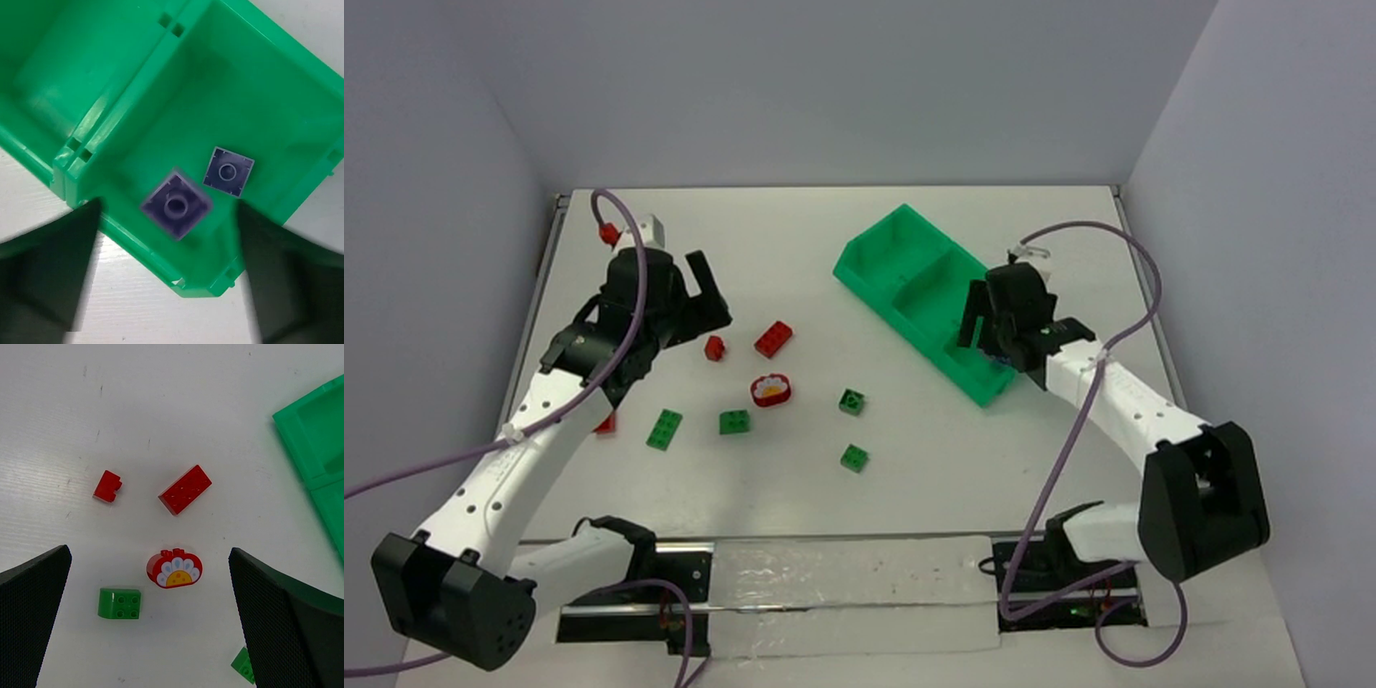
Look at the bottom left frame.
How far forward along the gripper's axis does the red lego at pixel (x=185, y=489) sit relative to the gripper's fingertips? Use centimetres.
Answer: I'd say 17 cm.
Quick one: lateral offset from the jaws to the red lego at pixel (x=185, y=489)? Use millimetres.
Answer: That's 37 mm to the right.
